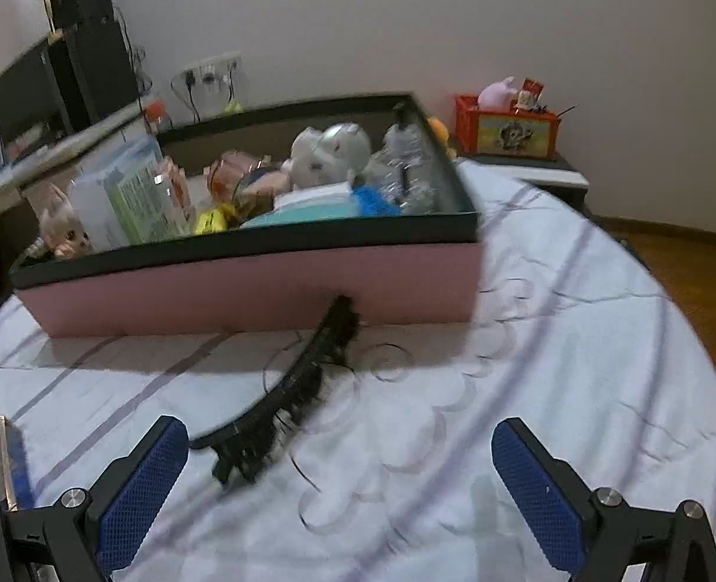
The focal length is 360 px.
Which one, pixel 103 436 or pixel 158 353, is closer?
pixel 103 436

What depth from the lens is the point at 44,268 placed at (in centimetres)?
14.8

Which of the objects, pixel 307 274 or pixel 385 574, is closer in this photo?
pixel 385 574

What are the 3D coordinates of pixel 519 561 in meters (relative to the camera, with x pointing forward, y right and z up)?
(0.086, 0.055, -0.087)

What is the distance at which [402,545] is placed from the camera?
0.318ft

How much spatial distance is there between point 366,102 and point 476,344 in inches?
9.92

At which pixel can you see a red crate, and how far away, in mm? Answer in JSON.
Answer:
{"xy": [507, 129], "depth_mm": 997}

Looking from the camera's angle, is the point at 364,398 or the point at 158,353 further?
the point at 158,353

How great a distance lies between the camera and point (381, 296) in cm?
15.9

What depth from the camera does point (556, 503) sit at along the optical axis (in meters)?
0.07

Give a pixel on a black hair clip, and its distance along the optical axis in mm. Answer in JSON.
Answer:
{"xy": [286, 404], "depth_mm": 130}

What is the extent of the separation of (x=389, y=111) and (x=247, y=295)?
0.783 ft

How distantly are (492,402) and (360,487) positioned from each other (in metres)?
0.06

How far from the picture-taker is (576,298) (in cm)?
17.0

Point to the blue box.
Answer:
[10,466]

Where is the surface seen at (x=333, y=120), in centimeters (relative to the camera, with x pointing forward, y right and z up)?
(31.4, -2.1, 16.0)

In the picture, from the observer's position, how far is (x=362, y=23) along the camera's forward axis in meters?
0.96

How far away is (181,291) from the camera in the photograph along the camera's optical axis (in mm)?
158

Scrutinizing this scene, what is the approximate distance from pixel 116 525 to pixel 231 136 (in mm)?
343

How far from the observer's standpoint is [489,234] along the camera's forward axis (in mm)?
218
